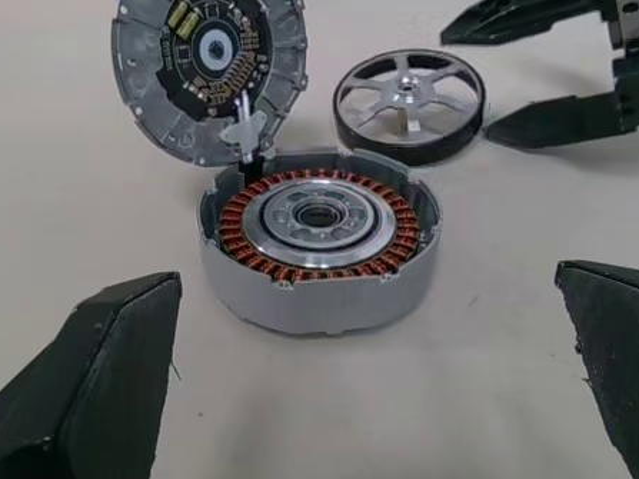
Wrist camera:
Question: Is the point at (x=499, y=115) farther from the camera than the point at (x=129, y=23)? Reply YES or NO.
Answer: YES.

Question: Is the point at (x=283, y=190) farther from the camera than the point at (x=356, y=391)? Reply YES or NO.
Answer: YES.

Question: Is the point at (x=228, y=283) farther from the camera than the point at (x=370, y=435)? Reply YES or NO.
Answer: YES.

